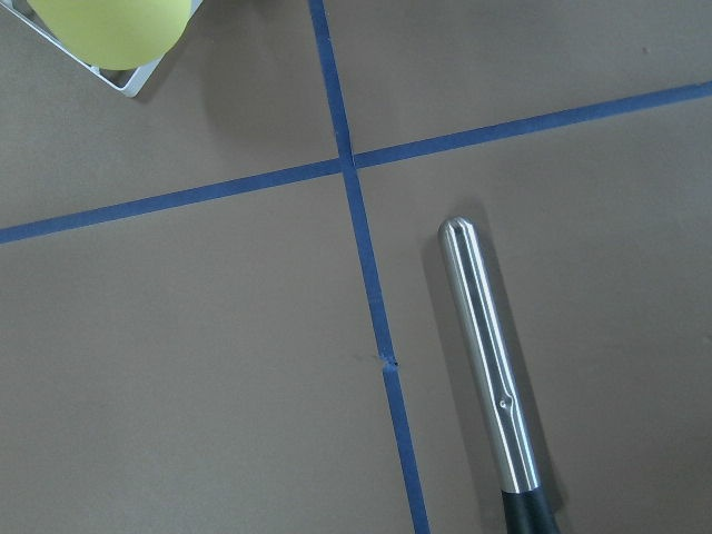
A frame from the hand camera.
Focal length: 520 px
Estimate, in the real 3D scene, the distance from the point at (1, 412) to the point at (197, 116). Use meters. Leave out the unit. 0.245
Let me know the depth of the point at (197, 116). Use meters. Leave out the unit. 0.352
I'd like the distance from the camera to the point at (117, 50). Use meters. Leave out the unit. 0.263
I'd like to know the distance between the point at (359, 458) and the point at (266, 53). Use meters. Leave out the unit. 0.279
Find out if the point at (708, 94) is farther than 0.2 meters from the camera Yes
